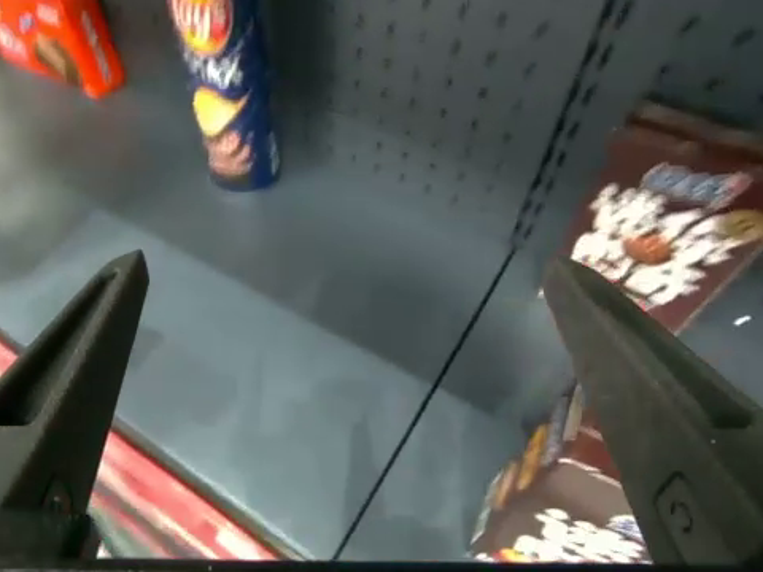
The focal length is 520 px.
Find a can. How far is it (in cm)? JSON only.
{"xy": [216, 24], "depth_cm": 33.3}
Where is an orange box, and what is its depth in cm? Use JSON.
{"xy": [51, 34], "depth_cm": 52.9}
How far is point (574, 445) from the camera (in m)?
0.171
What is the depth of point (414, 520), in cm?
29.6
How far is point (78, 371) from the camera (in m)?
0.085
